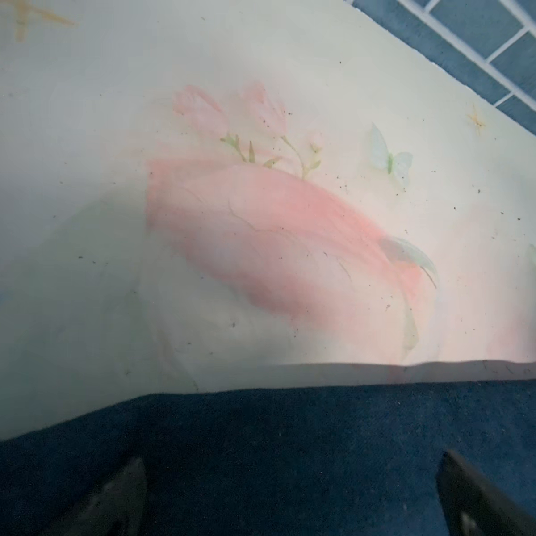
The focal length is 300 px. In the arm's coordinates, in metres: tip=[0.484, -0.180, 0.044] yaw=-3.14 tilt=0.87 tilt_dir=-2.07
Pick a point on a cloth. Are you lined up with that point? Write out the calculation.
Cloth: at (322, 460)
Going straight down, the gripper lands at: (262, 453)
Offset right in the picture ≈ 0.024 m
Offset up in the picture ≈ -0.004 m
Picture right, in the arm's axes = (cos(yaw), sin(yaw)) = (cos(-3.14), sin(-3.14)) = (-1.000, -0.002)
Picture up, in the arm's axes = (-sin(yaw), cos(yaw)) = (0.002, -1.000)
Move = offset right · picture right + offset up · picture up = 0.024 · (-1.000, -0.002) + (-0.004) · (0.002, -1.000) = (-0.024, 0.004) m
New position = tip + move = (0.484, -0.180) + (-0.024, 0.004) = (0.460, -0.176) m
Length of the move = √((-0.024)² + 0.004²) = 0.024 m
Lined up (within 0.02 m)? 0.024 ≥ 0.02, so no
